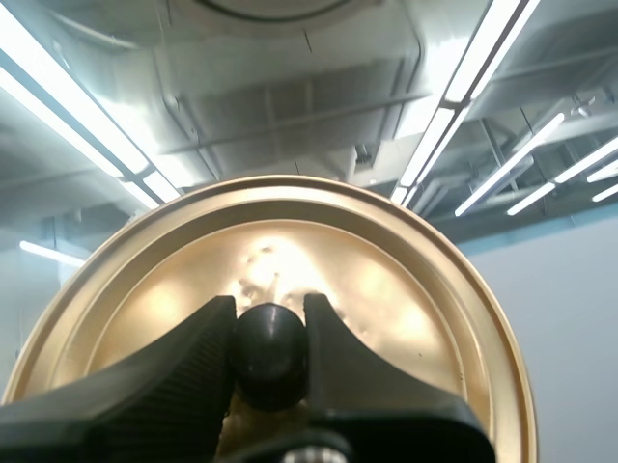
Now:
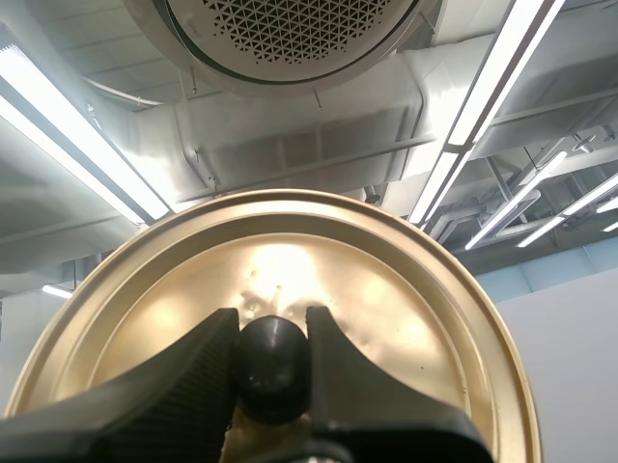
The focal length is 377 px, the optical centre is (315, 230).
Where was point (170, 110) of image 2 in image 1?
[148, 53]
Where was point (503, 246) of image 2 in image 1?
[492, 213]
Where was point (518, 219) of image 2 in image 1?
[508, 186]
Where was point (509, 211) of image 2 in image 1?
[501, 177]
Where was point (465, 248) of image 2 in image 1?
[455, 214]
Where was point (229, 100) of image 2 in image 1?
[212, 44]
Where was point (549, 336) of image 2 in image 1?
[555, 283]
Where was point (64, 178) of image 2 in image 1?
[33, 125]
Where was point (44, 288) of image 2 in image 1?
[22, 245]
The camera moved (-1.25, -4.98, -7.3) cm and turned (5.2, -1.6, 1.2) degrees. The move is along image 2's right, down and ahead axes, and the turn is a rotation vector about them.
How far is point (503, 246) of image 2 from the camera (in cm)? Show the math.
In image 1: (492, 213)
Lens distortion: small
With the camera's turn undone = (492, 213) rotated by (-5.2, 1.6, -1.2) degrees = (505, 243)
Disparity in y = 243 - 246 = -3 px, too small to triangulate
Estimated depth ≈ 526.7 cm
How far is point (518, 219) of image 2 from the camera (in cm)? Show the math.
In image 1: (508, 186)
Lens distortion: small
With the camera's turn undone = (508, 186) rotated by (-5.2, 1.6, -1.2) degrees = (519, 216)
Disparity in y = 216 - 219 = -3 px, too small to triangulate
Estimated depth ≈ 497.7 cm
